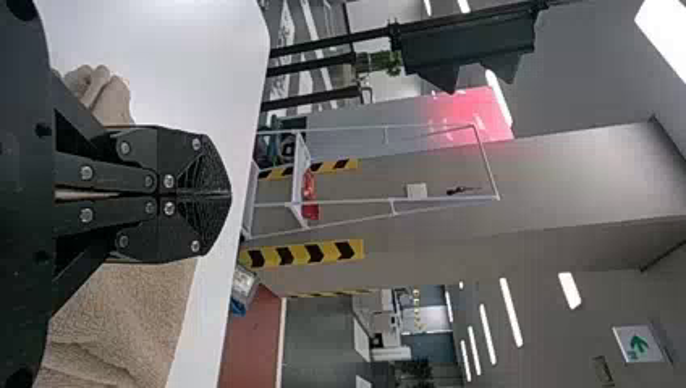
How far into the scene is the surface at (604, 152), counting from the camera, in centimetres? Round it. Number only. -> 213
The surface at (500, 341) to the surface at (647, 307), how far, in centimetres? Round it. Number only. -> 496
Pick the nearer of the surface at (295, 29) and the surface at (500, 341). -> surface at (295, 29)
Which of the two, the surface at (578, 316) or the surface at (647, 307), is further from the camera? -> surface at (578, 316)
